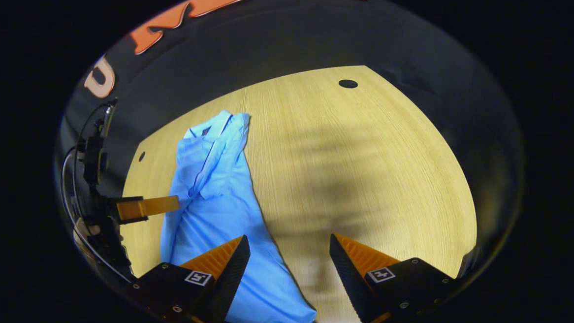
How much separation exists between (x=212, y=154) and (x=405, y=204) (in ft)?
1.157

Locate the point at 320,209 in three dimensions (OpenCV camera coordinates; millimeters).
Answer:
(46, 72, 199)

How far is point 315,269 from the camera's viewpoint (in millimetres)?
154

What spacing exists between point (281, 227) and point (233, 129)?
9.17 inches

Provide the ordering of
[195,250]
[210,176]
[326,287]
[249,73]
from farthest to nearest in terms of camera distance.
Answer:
[249,73] > [210,176] > [195,250] > [326,287]

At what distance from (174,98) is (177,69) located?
141 millimetres

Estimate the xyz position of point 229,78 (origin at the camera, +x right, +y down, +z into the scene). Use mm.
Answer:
(-182, -304, 415)

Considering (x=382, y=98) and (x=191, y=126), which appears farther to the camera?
(x=191, y=126)

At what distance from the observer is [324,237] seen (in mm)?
176

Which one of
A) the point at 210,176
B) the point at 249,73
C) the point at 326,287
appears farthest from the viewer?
the point at 249,73

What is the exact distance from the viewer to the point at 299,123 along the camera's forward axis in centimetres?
29.7

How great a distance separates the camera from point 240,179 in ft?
0.820

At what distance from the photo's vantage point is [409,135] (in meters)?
0.220

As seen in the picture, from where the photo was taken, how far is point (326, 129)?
0.272 meters

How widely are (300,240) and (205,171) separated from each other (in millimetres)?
222

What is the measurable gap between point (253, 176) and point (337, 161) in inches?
5.47

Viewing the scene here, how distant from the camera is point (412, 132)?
220 mm

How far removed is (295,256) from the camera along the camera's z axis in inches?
6.69

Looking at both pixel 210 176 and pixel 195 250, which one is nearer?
pixel 195 250

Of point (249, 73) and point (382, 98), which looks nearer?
point (382, 98)

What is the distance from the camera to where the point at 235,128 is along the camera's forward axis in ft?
1.008

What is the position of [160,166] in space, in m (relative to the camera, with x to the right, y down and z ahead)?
(-0.379, 0.010, 0.362)

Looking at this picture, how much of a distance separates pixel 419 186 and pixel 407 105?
0.219 m
